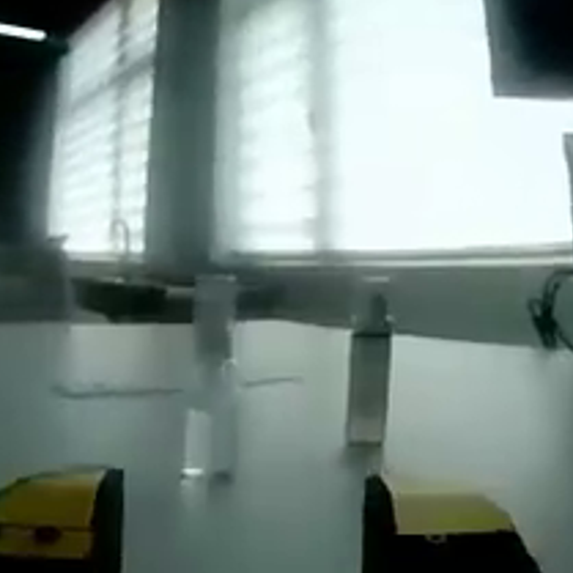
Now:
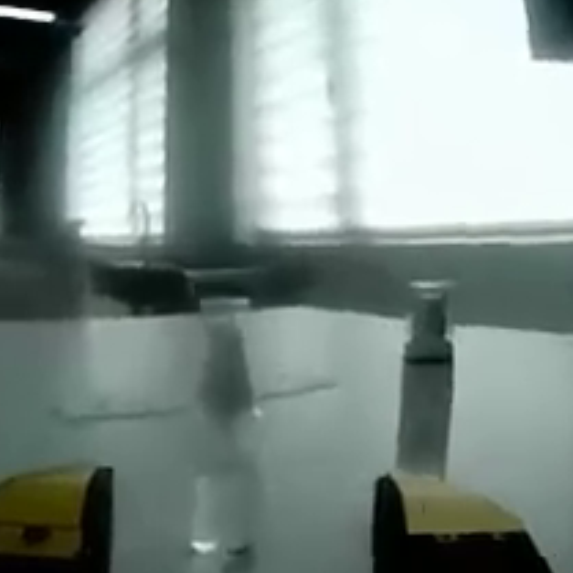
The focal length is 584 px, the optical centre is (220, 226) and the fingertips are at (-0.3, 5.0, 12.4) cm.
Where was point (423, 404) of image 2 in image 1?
[365, 372]
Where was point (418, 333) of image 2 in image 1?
[365, 315]
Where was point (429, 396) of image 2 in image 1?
[370, 365]
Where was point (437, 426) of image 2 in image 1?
[375, 390]
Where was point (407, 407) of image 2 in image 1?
[352, 379]
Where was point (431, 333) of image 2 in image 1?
[375, 315]
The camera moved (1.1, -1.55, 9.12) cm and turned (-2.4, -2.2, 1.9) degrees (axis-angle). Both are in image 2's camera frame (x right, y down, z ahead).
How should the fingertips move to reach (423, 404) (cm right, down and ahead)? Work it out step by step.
Match in image 1: (365, 372)
Lens distortion: too large to triangulate
Estimated depth ≈ 29.9 cm
Right of the camera ≈ 11.3 cm
Down from the camera ≈ 9.9 cm
Offset = (right, down, depth) - fingertips = (11.3, 9.9, 29.9) - (-0.3, 5.0, 12.4) = (11.6, 4.9, 17.5) cm
Between the fingers? no
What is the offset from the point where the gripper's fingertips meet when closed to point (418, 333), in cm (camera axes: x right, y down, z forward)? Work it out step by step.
Match in image 1: (365, 315)
Lens distortion: significant, but it mostly cancels in the depth
With the camera's turn undone = (365, 315) rotated by (2.4, 2.2, -1.9) degrees = (391, 286)
Parallax in y = 286 - 333 = -47 px
Pixels from centre = 286 - 226 = 60 px
Depth = (focal length · move down - pixels from centre · move ahead) / parallax = (584 · (-1.55) - 60 · 9.12) / (-47) = (-905.2 - 547.2) / (-47) = -1452.4 / (-47) = 30.9 cm
Right of the camera ≈ 11.1 cm
Down from the camera ≈ 6.0 cm
Offset = (right, down, depth) - fingertips = (11.1, 6.0, 30.9) - (-0.3, 5.0, 12.4) = (11.4, 1.0, 18.5) cm
Between the fingers? no
